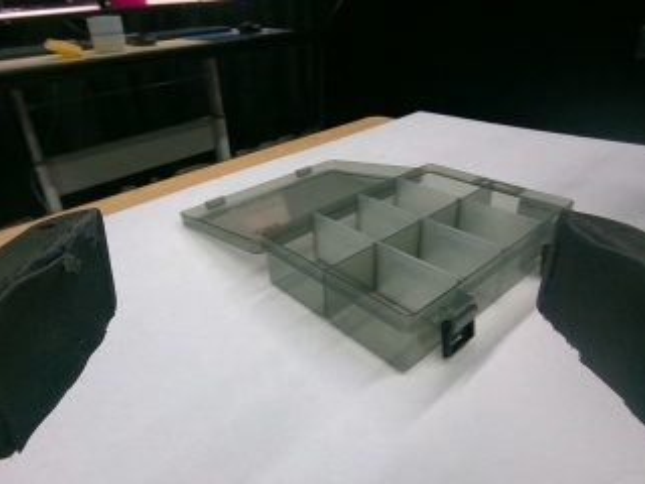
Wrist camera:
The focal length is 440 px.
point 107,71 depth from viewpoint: 43.2 inches
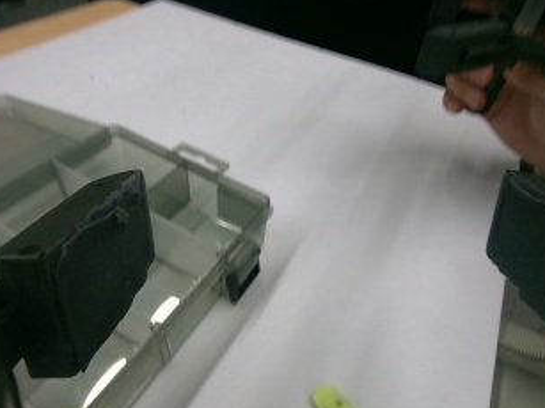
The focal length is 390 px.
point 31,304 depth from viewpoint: 2.5 inches
